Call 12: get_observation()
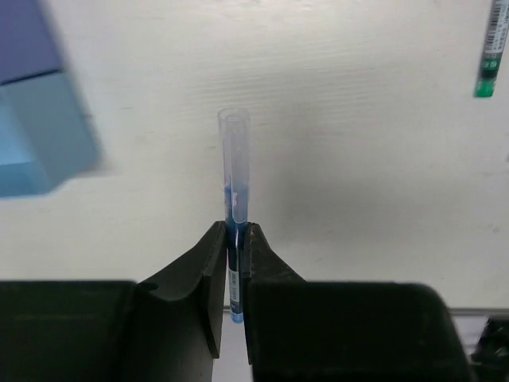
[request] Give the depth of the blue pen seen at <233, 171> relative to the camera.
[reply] about 11.7 centimetres
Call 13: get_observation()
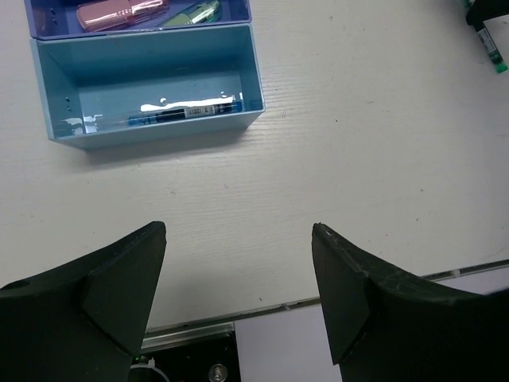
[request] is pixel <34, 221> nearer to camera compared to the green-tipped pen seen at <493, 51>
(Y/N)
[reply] Y
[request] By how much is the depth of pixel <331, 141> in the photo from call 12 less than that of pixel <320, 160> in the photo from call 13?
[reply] 9.1 centimetres
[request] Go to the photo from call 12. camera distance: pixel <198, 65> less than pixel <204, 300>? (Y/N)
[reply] N
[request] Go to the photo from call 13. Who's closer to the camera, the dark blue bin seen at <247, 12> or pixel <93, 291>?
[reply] pixel <93, 291>
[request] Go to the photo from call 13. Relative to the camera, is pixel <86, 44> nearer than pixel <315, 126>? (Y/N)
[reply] Y
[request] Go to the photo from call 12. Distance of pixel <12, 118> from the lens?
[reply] about 18.9 centimetres
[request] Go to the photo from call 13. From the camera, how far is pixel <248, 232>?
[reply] about 33.1 centimetres
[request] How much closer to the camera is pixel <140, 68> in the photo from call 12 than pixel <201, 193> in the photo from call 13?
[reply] 8.1 centimetres
